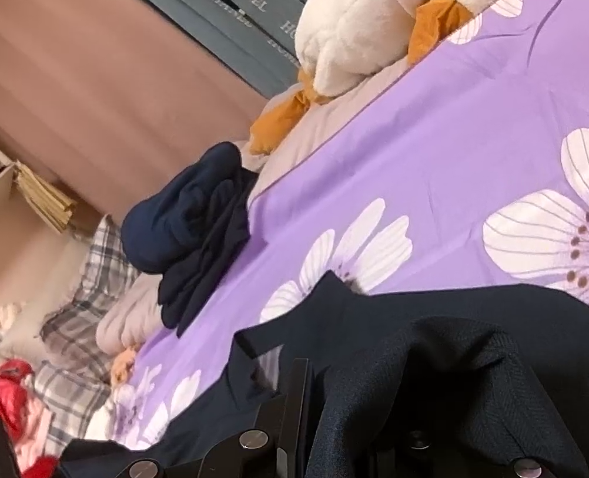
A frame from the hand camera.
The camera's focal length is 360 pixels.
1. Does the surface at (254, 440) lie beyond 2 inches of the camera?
Yes.
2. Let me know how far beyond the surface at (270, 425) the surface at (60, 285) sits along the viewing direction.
The depth gap between the surface at (270, 425) and the farther surface at (60, 285) is 51.0 inches.
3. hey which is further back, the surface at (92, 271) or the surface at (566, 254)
Of the surface at (92, 271) and the surface at (566, 254), the more remote from the camera is the surface at (92, 271).
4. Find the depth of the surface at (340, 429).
The surface at (340, 429) is at a depth of 2.9 inches.
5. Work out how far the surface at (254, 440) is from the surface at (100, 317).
The distance from the surface at (254, 440) to the surface at (100, 317) is 50.3 inches.
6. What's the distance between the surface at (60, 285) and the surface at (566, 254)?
The segment joining the surface at (60, 285) and the surface at (566, 254) has a length of 68.0 inches.
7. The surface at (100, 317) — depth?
The surface at (100, 317) is at a depth of 44.7 inches.
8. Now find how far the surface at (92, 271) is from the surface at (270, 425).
The direct distance between the surface at (270, 425) and the surface at (92, 271) works out to 55.3 inches.
